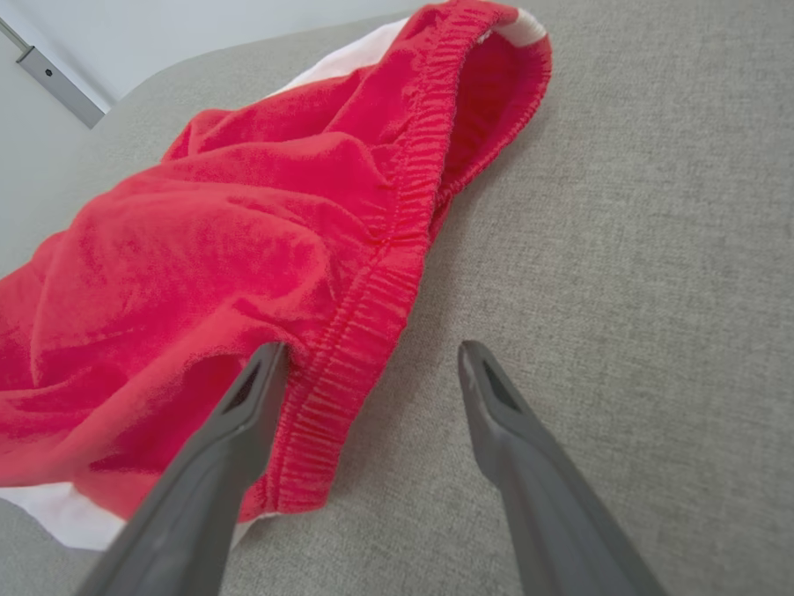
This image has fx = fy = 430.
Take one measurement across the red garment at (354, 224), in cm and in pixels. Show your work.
True size ≈ 25.2 cm
Endpoints: (25, 508), (551, 56)
Size in the image = √((551 - 25)² + (508 - 56)²) = 694 px
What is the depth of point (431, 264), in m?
0.15
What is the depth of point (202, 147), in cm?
17.4
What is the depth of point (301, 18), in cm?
50.0
